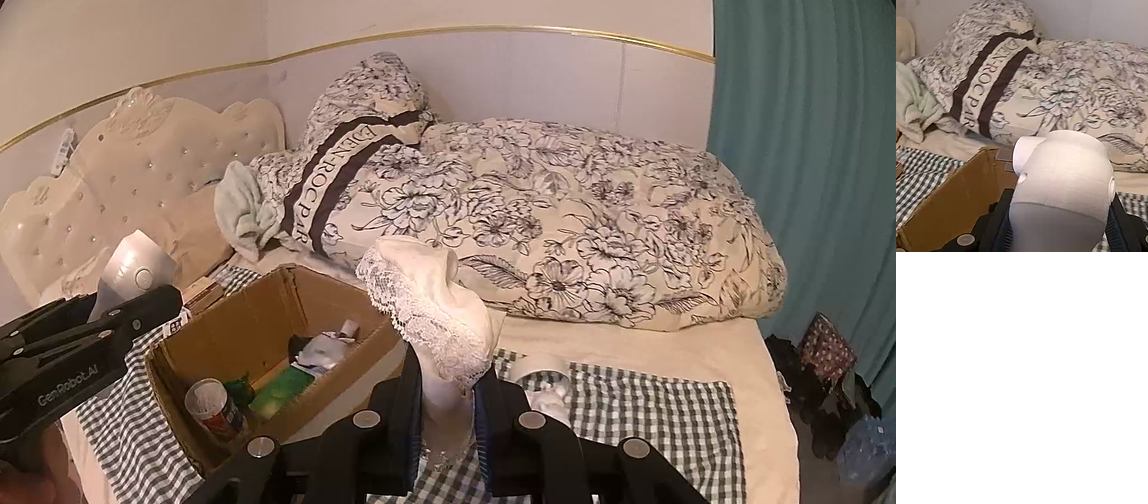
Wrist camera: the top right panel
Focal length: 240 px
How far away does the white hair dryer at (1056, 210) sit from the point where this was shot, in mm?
Its depth is about 80 mm.
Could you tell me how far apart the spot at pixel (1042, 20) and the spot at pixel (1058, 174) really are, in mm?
roughly 1284 mm
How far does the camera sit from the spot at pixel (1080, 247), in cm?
7.9 cm.
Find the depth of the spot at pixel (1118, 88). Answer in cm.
Estimated at 62.2 cm.
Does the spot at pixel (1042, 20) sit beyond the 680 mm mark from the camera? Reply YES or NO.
YES
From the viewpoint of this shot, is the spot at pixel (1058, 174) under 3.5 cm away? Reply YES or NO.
NO
